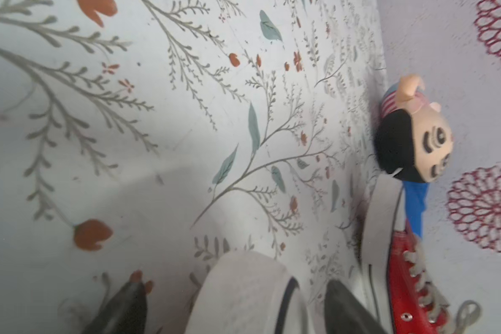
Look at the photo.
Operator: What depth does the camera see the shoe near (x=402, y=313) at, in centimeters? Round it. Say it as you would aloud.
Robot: eight centimetres
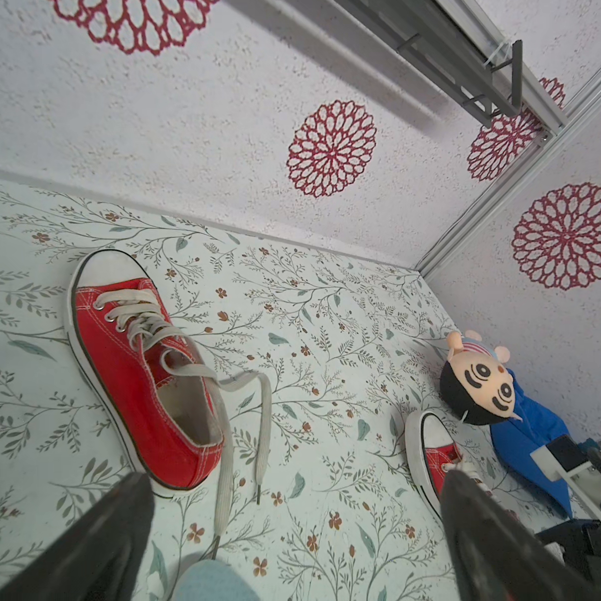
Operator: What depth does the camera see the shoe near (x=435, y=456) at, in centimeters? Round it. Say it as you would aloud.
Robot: forty-four centimetres
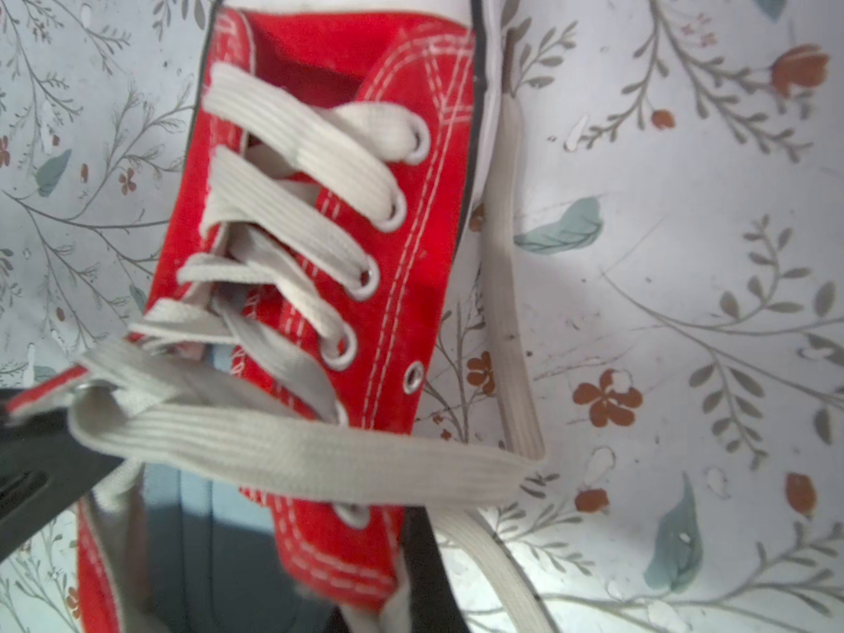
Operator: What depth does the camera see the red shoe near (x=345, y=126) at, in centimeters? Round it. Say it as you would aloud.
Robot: eight centimetres
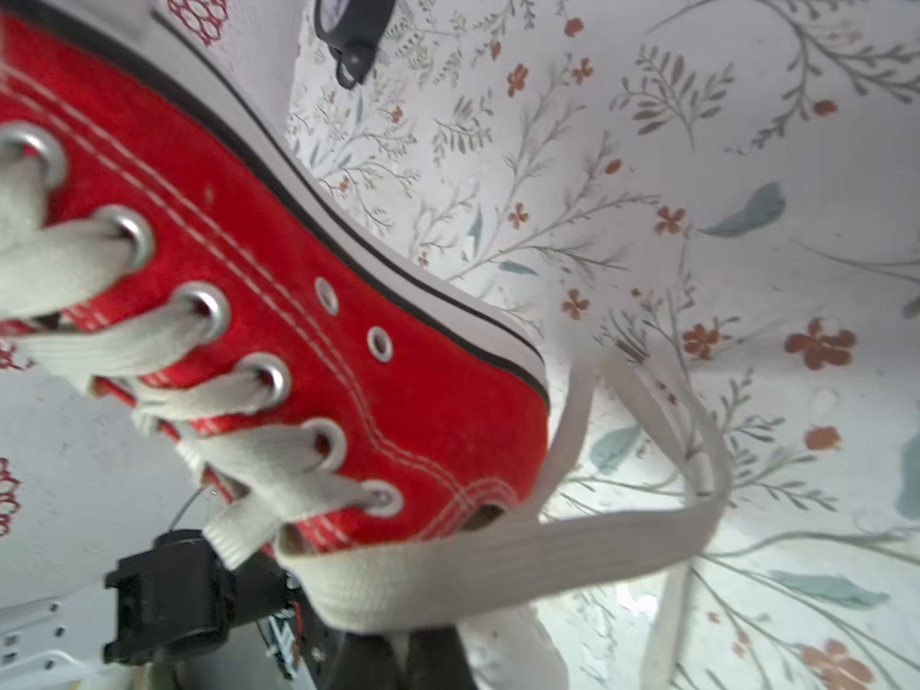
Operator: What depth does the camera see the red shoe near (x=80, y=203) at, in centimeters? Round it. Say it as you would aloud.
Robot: seven centimetres
